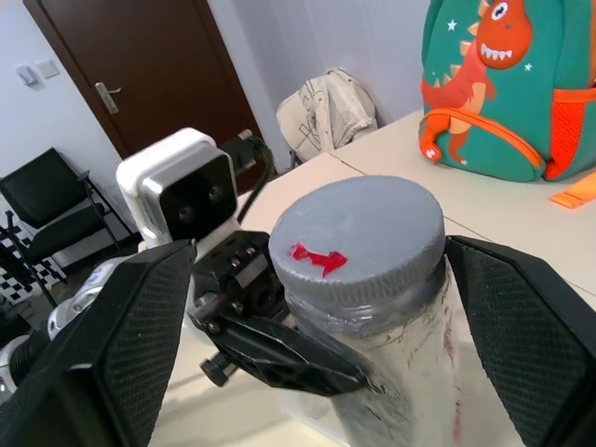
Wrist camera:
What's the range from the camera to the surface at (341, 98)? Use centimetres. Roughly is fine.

123cm.

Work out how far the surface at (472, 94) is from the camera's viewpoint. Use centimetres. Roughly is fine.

46cm.

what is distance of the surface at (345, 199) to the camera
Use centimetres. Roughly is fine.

11cm.

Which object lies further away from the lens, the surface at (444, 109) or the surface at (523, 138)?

The surface at (444, 109).

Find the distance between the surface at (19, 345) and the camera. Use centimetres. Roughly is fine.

28cm.

